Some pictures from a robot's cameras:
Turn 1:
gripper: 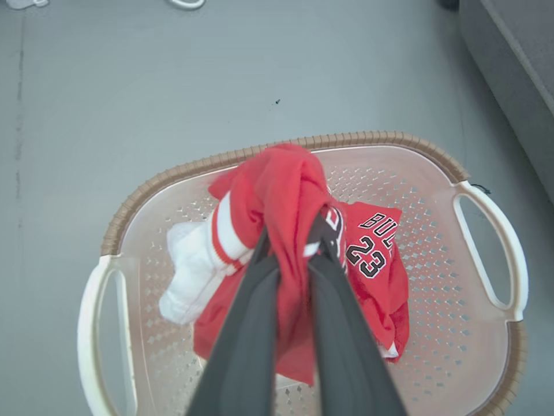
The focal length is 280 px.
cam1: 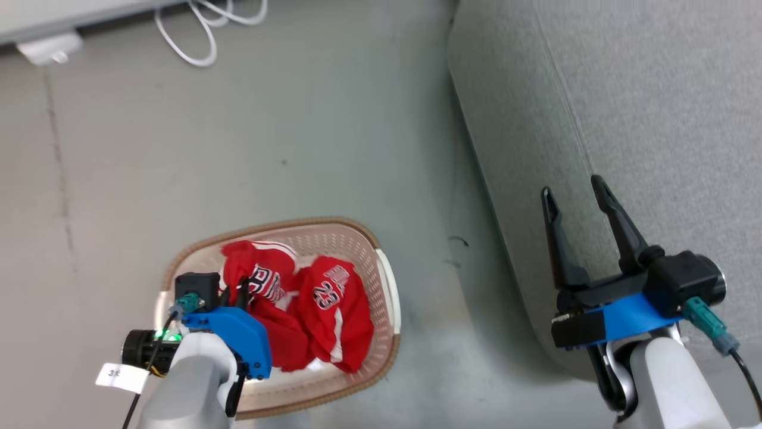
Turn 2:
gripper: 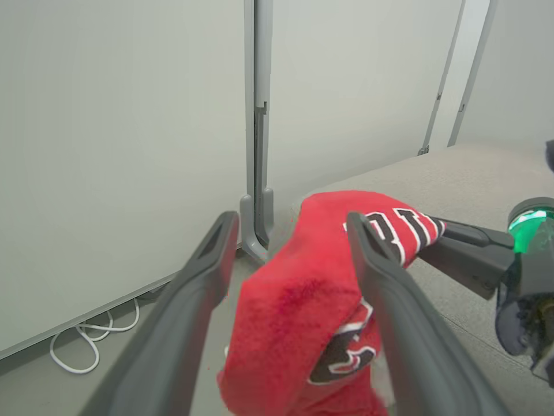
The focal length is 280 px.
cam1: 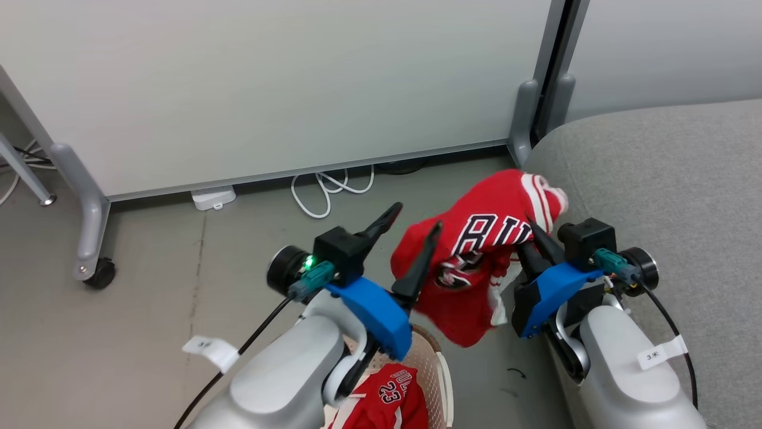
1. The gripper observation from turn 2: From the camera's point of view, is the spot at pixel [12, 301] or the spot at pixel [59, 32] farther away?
The spot at pixel [12, 301] is further away.
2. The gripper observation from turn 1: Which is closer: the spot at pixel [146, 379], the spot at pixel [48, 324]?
The nearer one is the spot at pixel [146, 379].
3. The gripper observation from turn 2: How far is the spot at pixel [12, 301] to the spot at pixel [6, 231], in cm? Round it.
I'd say 15 centimetres.
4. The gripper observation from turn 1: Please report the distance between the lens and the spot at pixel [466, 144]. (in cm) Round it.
Estimated at 41 centimetres.
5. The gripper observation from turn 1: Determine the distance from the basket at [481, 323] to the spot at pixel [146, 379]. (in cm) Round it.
Straight line: 27 centimetres.
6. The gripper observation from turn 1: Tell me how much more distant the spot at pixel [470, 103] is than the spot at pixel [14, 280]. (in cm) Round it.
It's 9 centimetres farther away.
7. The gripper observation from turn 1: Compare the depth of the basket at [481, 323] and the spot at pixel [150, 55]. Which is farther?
the spot at pixel [150, 55]
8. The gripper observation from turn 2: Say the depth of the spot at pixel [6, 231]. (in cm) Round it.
Roughly 51 centimetres from the viewpoint.
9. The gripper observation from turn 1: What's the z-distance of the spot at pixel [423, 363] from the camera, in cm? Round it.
It's 26 centimetres away.
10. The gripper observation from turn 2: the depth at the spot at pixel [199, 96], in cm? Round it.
The spot at pixel [199, 96] sits about 63 centimetres away.
